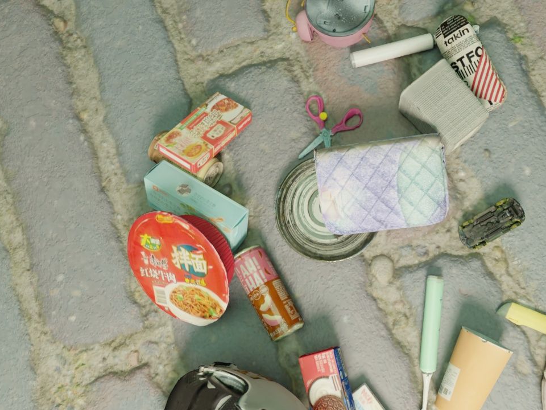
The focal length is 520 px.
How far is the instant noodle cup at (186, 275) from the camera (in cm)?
80.6
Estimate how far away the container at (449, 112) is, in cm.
82.4
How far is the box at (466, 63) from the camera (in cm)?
85.1
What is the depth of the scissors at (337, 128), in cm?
87.8
